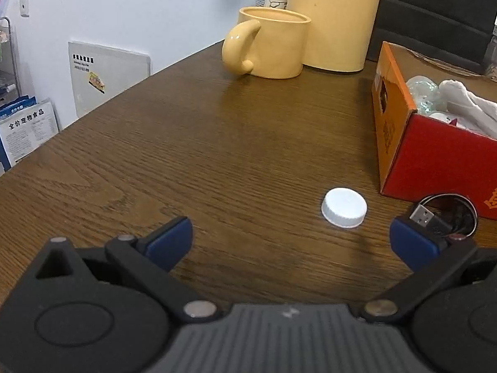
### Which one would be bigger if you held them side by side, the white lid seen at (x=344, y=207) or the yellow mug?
The yellow mug.

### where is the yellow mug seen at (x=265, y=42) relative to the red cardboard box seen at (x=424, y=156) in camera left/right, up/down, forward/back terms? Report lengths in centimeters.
Left 12.3 centimetres, up 13.1 centimetres and forward 16.1 centimetres.

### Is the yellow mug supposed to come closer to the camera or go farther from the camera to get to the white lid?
Closer.

